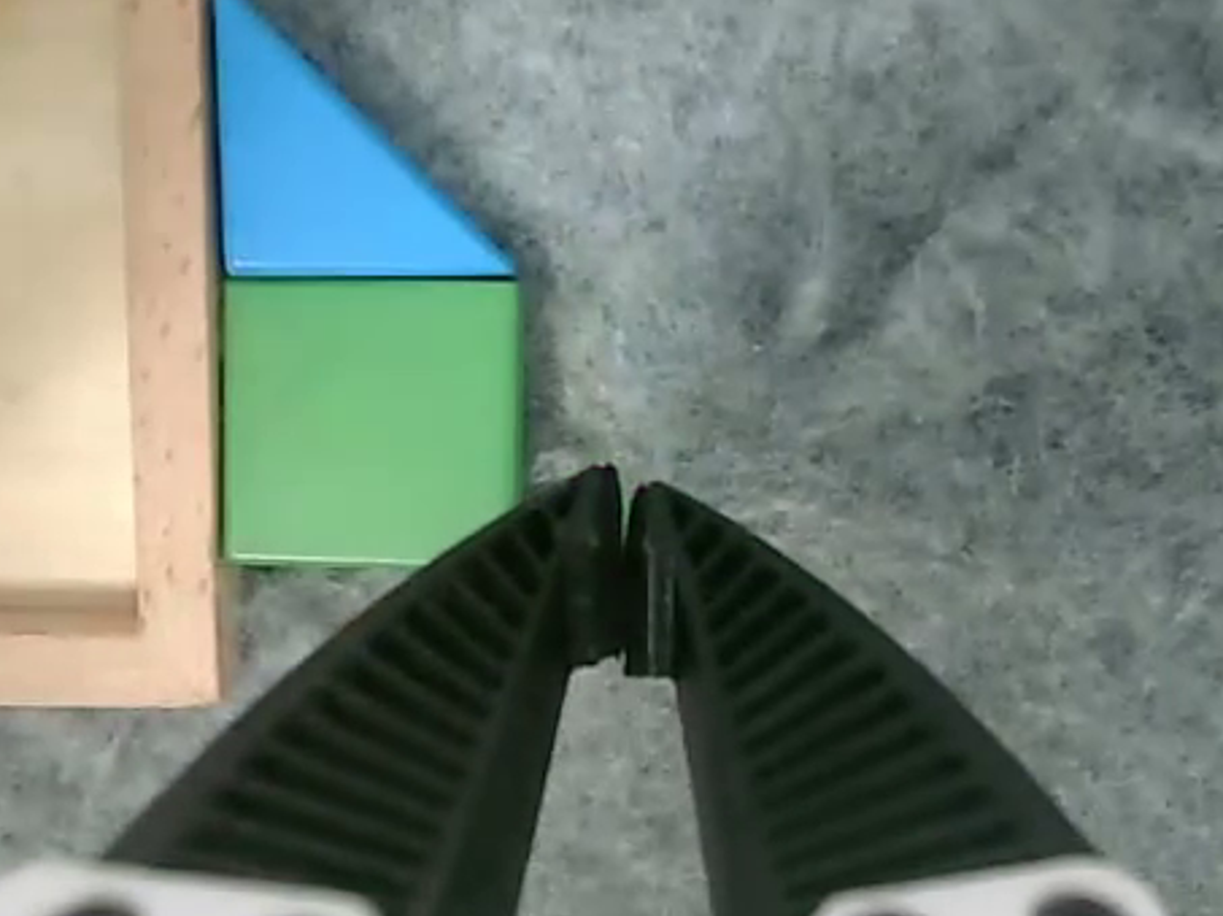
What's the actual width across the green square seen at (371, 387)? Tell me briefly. About 3.6 cm, judging by the image.
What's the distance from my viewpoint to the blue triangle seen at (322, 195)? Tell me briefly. 14.7 cm from the camera.
